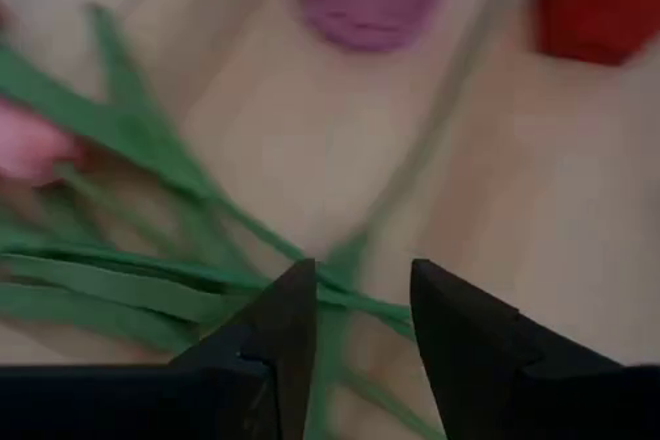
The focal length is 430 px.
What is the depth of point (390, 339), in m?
0.17
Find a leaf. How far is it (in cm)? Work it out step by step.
Pixel: (50, 304)
Edge pixels: (50, 321), (56, 287)
Size in the image = √((56 - 50)² + (321 - 287)²) = 35 px
Real size ≈ 1.2 cm
Distance = focal length × real size / size in the image = 430 × 1.2 / 35 = 14.7 cm
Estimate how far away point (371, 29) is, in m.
0.19
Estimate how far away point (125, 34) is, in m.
0.19
